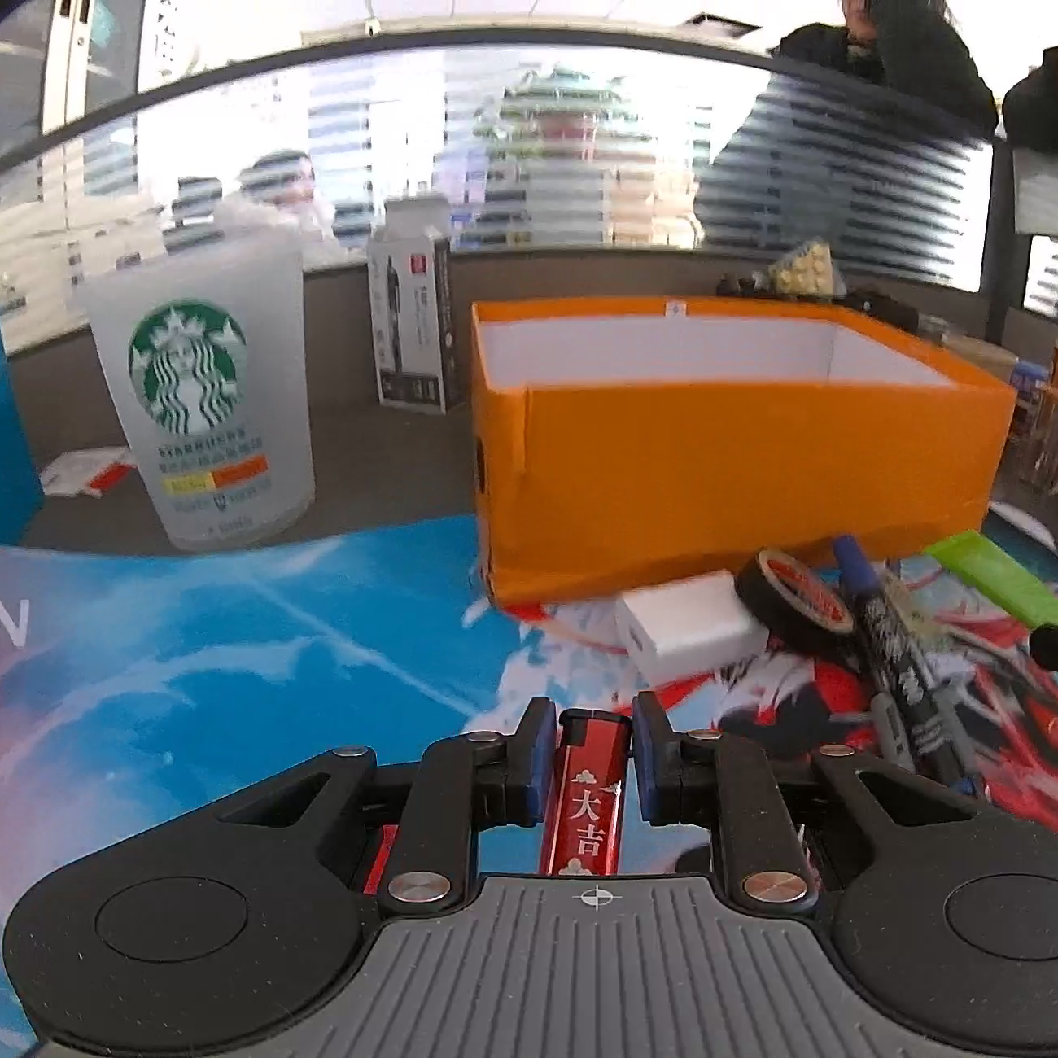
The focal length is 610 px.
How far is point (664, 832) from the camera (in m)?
0.183
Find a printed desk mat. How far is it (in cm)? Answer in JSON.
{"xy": [232, 651], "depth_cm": 24.4}
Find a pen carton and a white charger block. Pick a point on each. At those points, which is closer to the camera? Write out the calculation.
Pen carton: at (415, 325), depth ≈ 46.1 cm
White charger block: at (692, 631), depth ≈ 23.6 cm
Comparison: 23.6 < 46.1
Answer: white charger block
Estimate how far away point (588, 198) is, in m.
0.491
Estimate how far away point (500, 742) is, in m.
0.100
